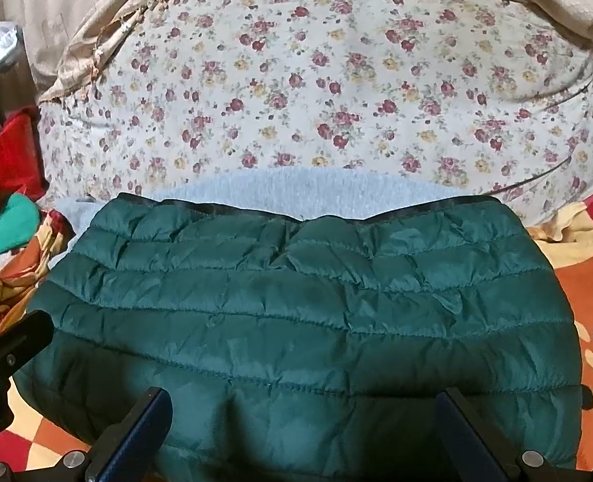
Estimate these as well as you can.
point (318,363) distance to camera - 0.15 meters
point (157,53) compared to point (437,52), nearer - point (437,52)
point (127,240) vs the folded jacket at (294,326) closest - the folded jacket at (294,326)
